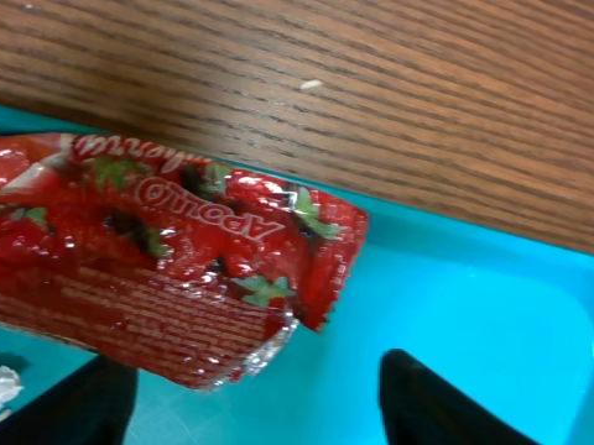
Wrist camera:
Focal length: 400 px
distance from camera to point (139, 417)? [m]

0.118

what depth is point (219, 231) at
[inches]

2.8

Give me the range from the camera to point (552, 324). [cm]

15.5

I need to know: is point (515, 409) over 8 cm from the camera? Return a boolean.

True

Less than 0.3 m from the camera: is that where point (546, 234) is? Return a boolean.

True

